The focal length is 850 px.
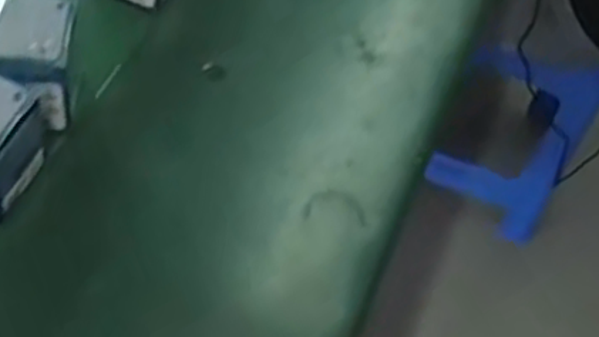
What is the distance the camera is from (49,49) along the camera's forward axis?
72.4 centimetres

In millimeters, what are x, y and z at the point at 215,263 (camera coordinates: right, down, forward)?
(-71, 81, 722)

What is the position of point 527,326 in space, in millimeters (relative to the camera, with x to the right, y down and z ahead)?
(396, 275, 1518)

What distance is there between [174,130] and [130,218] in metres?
0.109

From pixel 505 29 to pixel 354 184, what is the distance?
0.678 meters

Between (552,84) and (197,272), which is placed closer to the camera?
(197,272)

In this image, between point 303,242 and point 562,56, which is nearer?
point 303,242

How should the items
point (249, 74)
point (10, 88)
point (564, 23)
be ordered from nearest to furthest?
point (10, 88) < point (249, 74) < point (564, 23)

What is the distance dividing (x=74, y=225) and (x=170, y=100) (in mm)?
177

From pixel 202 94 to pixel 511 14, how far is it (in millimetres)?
682

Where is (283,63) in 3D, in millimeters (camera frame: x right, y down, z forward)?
(-17, -110, 896)

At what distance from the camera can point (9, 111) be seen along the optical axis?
2.209ft

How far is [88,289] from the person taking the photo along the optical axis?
690mm

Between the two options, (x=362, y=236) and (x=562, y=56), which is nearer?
(x=362, y=236)

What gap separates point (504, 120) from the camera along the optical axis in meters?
1.827

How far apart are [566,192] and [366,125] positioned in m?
0.946

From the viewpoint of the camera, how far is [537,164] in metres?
1.545

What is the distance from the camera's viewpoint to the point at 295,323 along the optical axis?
70.2cm

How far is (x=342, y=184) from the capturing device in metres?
0.801

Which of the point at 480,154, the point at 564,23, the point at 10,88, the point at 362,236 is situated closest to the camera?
the point at 10,88

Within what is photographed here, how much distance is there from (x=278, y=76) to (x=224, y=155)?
128 millimetres

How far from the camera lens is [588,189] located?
5.527ft

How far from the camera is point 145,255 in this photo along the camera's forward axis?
715 millimetres
